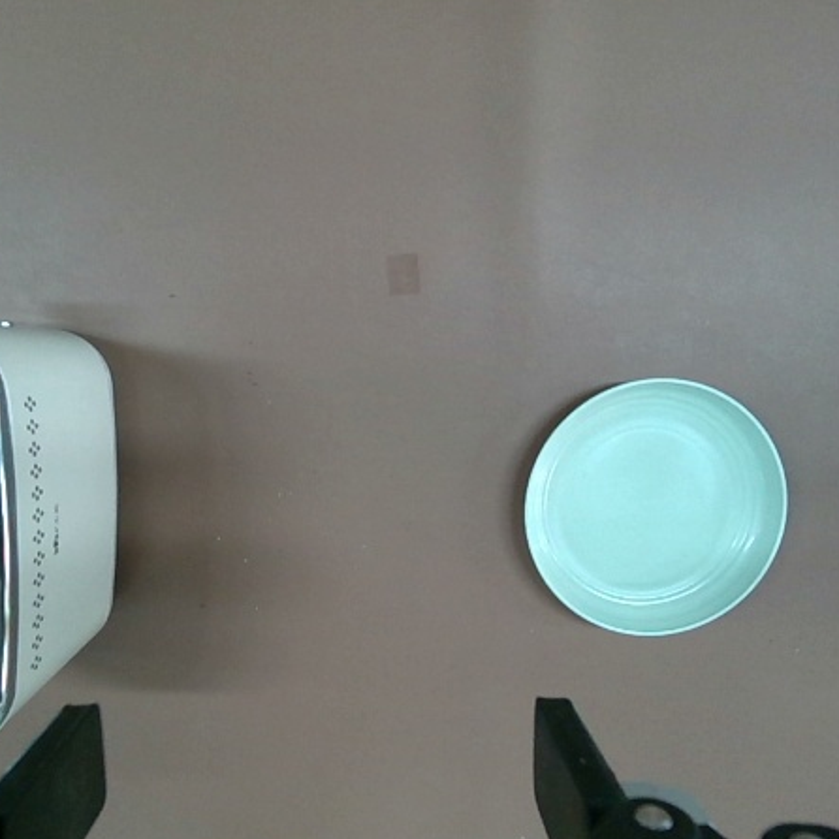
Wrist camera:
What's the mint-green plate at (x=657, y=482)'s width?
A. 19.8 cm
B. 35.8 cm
A
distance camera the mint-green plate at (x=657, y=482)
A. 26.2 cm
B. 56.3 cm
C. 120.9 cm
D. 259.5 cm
B
